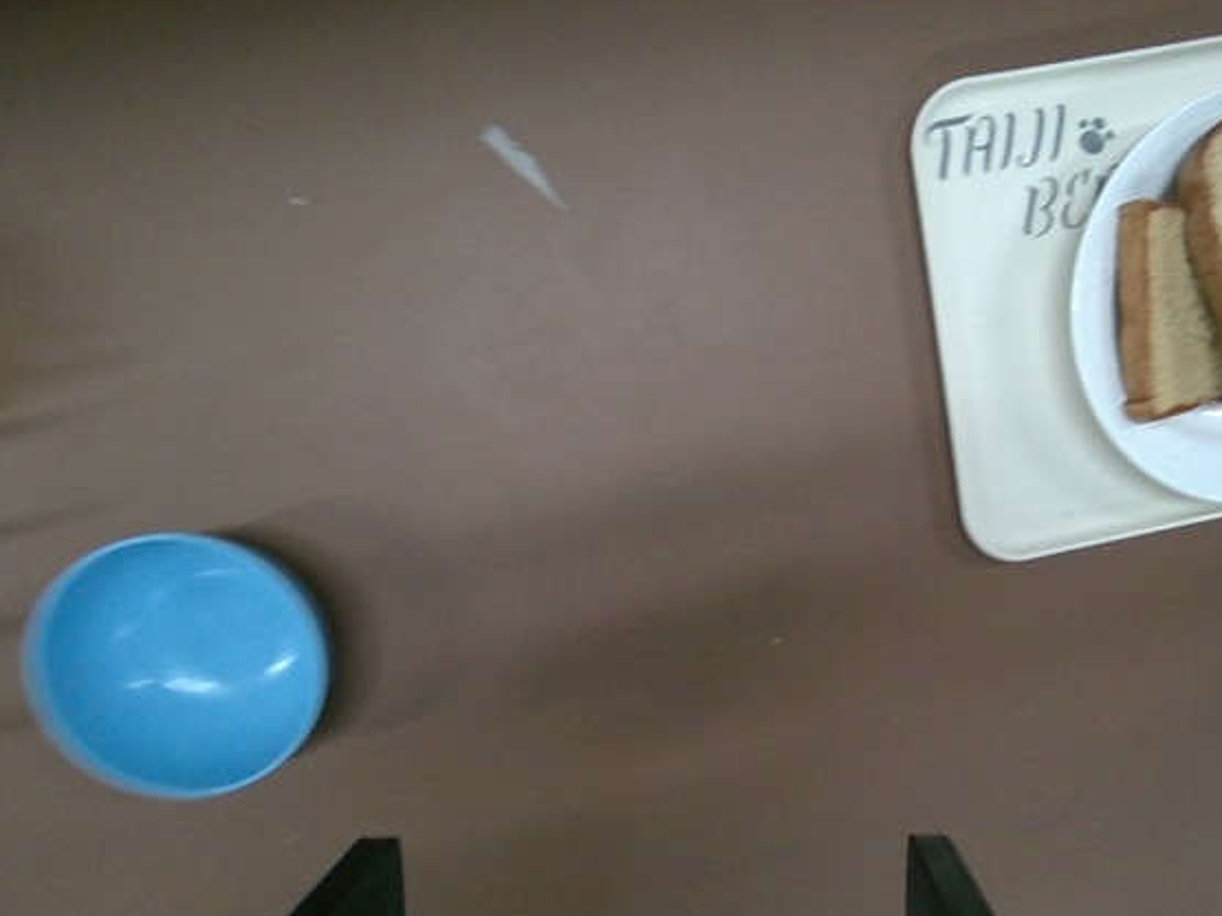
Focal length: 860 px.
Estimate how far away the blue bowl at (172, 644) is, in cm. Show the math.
Physical span ≈ 13.4 cm
Edge pixels: (176, 533), (176, 798)
Apparent span = 798 - 533 = 265 px
Distance from the camera = focal length · physical span / apparent span = 860 · 13.4 / 265 = 43.5 cm
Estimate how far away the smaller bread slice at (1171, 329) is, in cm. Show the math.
Physical span ≈ 11.1 cm
Edge pixels: (1157, 201), (1180, 411)
Apparent span = √((1180 - 1157)² + (411 - 201)²) = 211 px
Distance from the camera = focal length · physical span / apparent span = 860 · 11.1 / 211 = 45.2 cm
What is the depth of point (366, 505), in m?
0.459
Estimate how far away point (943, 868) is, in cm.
13.3
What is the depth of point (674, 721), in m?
0.497
